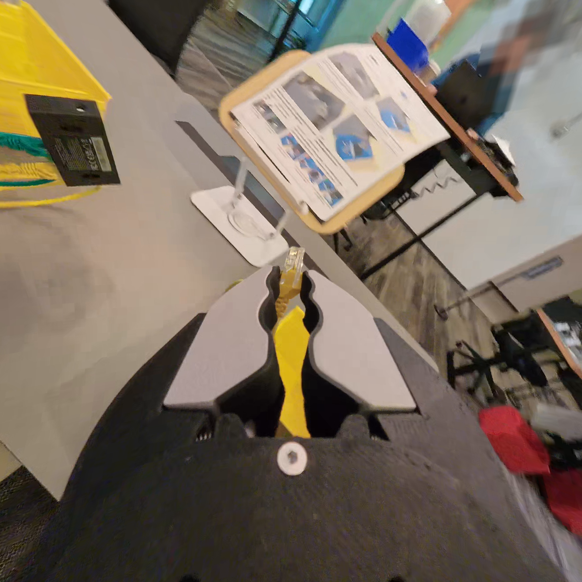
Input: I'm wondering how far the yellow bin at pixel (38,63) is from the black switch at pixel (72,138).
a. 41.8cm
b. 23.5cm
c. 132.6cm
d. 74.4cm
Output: a. 41.8cm
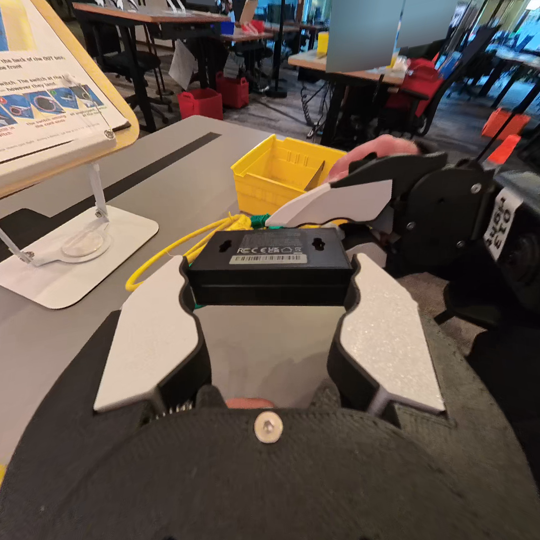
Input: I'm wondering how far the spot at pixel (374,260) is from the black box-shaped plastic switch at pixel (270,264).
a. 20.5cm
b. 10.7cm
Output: b. 10.7cm
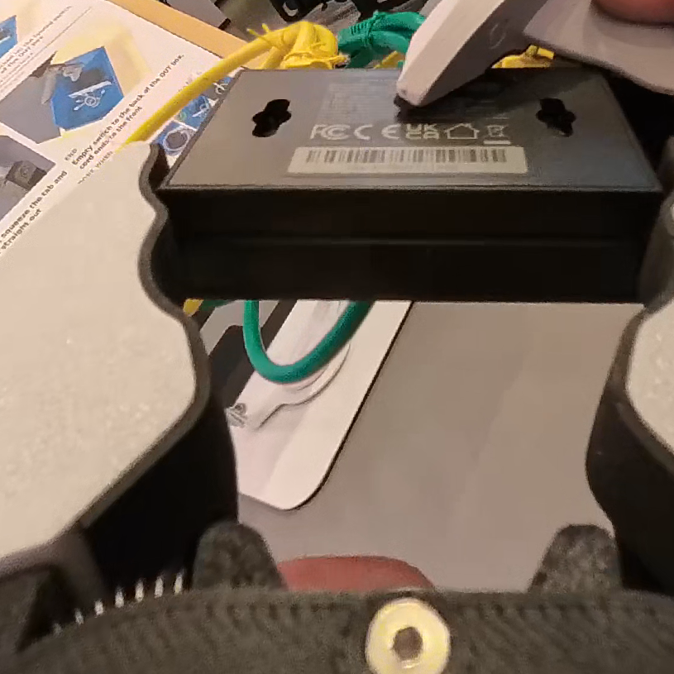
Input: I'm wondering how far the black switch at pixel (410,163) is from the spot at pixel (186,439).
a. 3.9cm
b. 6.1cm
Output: b. 6.1cm
